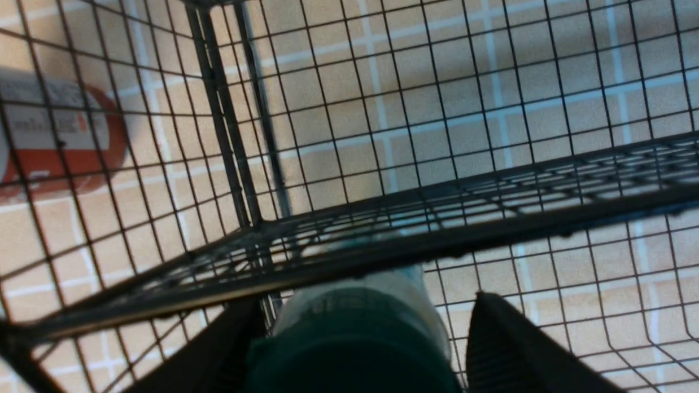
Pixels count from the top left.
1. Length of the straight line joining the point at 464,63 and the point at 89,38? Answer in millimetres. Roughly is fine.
about 158 millimetres
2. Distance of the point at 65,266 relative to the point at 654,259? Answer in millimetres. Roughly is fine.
about 255 millimetres
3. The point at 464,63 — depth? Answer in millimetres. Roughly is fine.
about 206 millimetres
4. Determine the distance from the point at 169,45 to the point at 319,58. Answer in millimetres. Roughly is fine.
about 64 millimetres
